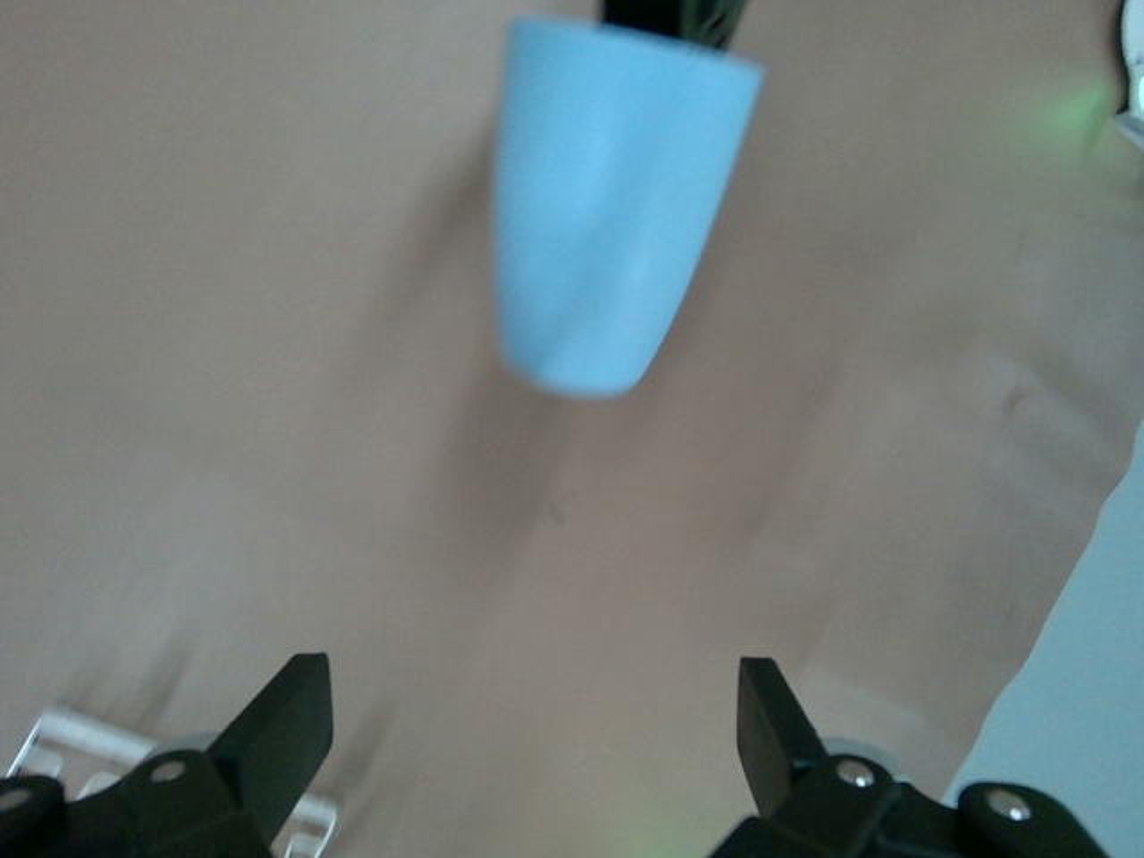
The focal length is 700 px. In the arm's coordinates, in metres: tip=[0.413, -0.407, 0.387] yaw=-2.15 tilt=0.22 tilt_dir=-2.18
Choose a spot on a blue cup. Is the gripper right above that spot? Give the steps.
Blue cup: pixel (626, 120)
Where the gripper would land: (456, 472)
Gap right in the image ≈ 0.035 m
Gap up in the image ≈ 0.144 m
Image right, in the arm's axes = (cos(yaw), sin(yaw)) = (cos(-2.15), sin(-2.15)) = (-0.547, -0.837)
Image up, in the arm's axes = (-sin(yaw), cos(yaw)) = (0.837, -0.547)
Move = gap right × image right + gap up × image up = 0.035 × (-0.547, -0.837) + 0.144 × (0.837, -0.547) = (0.101, -0.108) m
Target = tip + move = (0.413, -0.407) + (0.101, -0.108) = (0.514, -0.515) m
Length of the move = √(0.101² + (-0.108)²) = 0.148 m
Lined up (within 0.02 m)? 0.148 ≥ 0.02, so no
